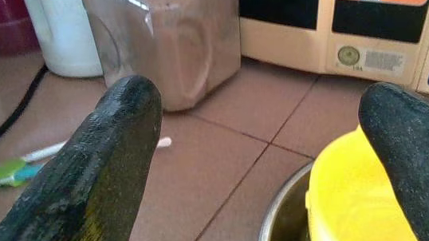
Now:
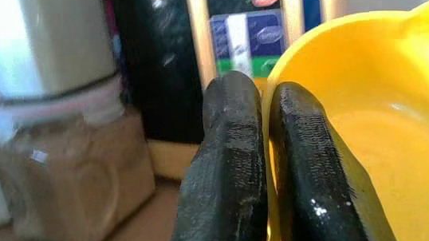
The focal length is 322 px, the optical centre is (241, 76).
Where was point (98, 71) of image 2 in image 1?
out of view
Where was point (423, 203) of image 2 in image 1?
out of view
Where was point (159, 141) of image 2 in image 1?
[250, 19]
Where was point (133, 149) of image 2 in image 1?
[229, 20]
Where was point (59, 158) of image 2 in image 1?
[161, 10]
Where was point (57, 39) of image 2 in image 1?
out of view
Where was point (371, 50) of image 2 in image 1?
out of view
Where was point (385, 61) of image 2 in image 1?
out of view
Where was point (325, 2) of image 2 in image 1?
out of view
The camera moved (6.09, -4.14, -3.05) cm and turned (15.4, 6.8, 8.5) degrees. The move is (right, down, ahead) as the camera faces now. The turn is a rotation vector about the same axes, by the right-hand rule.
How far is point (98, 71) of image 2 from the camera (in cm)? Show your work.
In image 1: out of view, so can't triangulate
Depth ≈ 32.6 cm
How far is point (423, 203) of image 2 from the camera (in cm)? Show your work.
In image 1: out of view, so can't triangulate
Depth ≈ 13.2 cm
